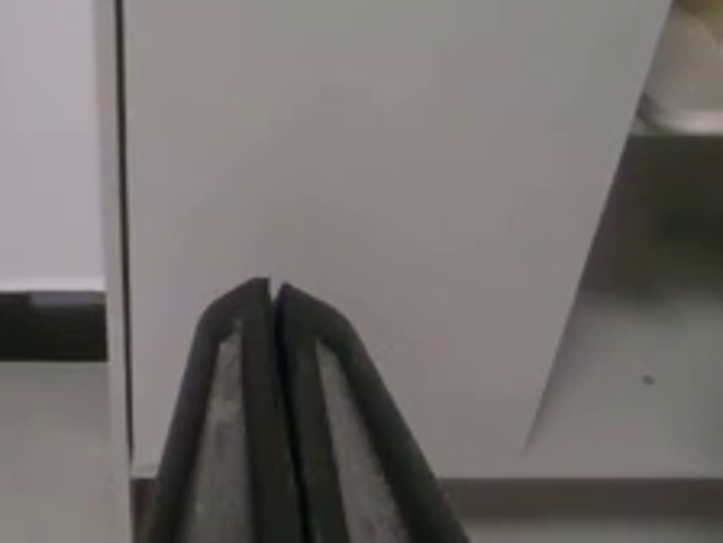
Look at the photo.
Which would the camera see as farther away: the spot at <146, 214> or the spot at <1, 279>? the spot at <1, 279>
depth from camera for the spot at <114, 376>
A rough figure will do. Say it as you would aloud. twenty-four inches
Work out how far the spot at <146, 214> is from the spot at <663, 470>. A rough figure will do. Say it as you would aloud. sixteen inches
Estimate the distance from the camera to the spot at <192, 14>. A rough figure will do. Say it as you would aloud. nineteen inches
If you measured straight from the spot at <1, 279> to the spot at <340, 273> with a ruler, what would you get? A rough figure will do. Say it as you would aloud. seventeen inches
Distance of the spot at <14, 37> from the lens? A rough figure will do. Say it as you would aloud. thirty-one inches
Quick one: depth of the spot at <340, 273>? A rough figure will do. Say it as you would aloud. twenty-three inches
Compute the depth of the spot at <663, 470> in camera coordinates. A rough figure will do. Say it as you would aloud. thirty inches
